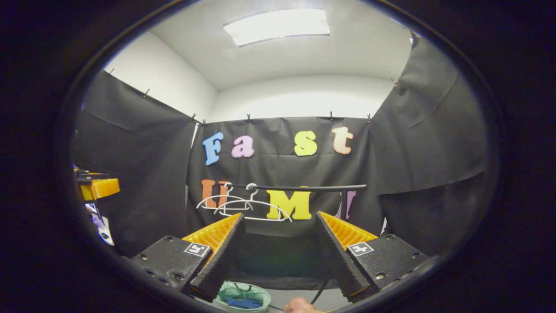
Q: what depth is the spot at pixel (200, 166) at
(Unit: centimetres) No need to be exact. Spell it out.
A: eighty-three centimetres
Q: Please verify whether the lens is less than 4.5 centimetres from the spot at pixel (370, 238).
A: no
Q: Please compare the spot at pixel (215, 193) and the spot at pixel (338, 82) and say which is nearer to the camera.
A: the spot at pixel (215, 193)
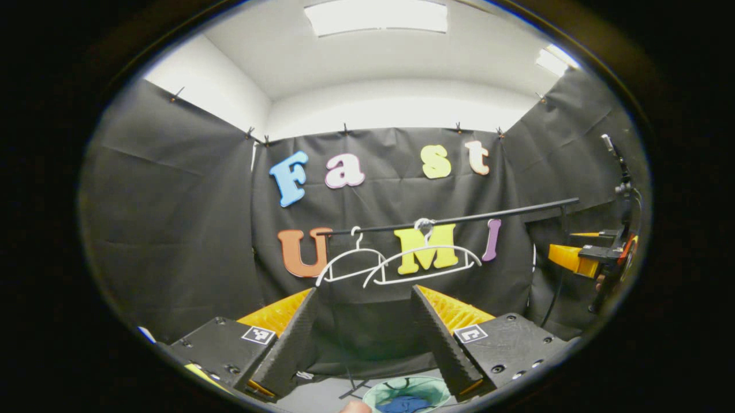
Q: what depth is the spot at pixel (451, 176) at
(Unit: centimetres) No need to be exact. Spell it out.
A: ninety-nine centimetres
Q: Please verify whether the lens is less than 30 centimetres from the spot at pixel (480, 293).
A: no
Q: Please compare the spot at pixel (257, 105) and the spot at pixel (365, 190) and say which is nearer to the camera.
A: the spot at pixel (365, 190)
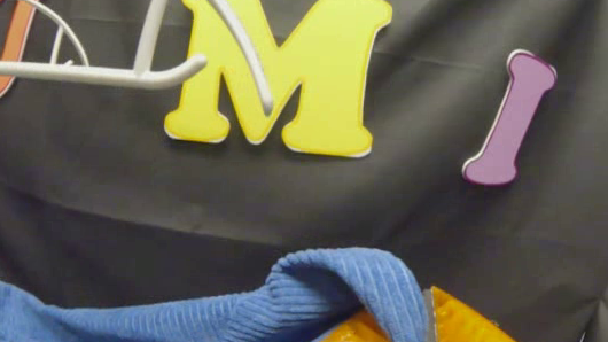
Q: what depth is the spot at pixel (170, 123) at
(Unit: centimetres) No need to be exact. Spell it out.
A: sixty centimetres
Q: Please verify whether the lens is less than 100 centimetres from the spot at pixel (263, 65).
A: yes
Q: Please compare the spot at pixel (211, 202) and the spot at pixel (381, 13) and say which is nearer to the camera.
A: the spot at pixel (381, 13)
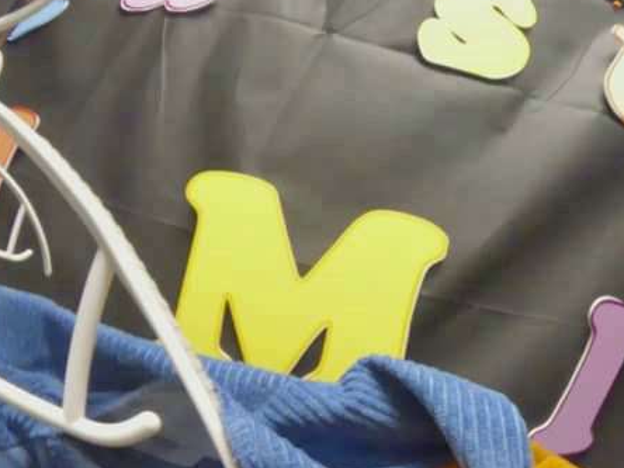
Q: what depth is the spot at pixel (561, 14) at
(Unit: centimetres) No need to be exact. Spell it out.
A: sixty-seven centimetres
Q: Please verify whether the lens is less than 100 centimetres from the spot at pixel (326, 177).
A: yes
